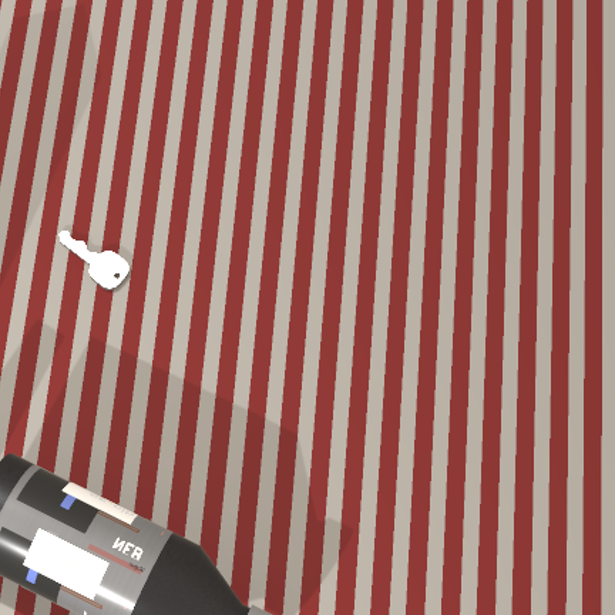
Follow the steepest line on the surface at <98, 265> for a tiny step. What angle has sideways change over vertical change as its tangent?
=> Roughly 88°
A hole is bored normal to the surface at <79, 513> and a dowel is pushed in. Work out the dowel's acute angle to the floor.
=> Roughly 62°
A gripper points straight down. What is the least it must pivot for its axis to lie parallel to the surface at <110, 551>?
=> Roughly 84°
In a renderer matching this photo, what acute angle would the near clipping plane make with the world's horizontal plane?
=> Roughly 20°
